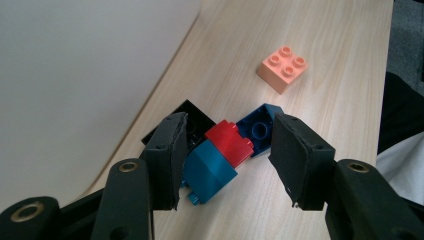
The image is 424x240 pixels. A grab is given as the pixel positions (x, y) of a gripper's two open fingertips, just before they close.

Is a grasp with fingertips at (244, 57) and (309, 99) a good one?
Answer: Yes

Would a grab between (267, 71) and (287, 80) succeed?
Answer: No

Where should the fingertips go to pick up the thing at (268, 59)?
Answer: [[253, 55], [307, 94]]

